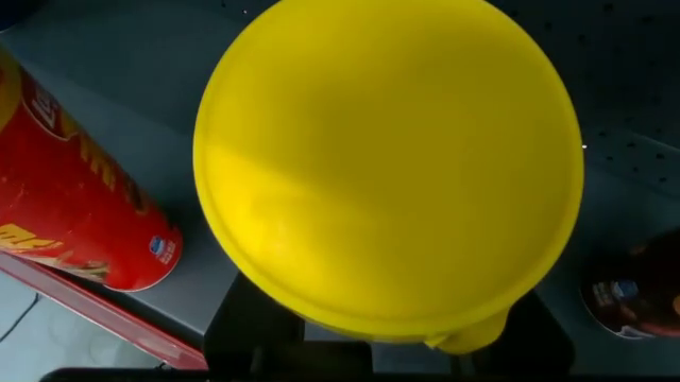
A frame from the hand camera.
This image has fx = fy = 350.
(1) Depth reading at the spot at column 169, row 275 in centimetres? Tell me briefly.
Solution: Around 25.9 centimeters.
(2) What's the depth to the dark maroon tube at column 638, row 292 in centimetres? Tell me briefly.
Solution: Roughly 23.4 centimeters.
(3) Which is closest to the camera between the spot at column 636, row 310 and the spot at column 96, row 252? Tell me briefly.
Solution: The spot at column 96, row 252 is nearer.
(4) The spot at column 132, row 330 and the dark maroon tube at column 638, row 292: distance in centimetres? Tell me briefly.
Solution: I get 35.1 centimeters.
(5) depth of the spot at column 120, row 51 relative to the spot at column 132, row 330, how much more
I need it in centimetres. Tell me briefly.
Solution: Close to 11.0 centimeters.
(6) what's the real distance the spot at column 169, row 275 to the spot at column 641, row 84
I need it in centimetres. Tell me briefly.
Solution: Around 38.3 centimeters, point to point.
